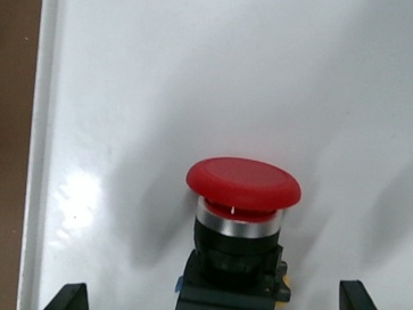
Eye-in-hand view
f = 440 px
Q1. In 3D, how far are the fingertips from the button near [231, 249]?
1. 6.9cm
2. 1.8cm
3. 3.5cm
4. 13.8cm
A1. 3

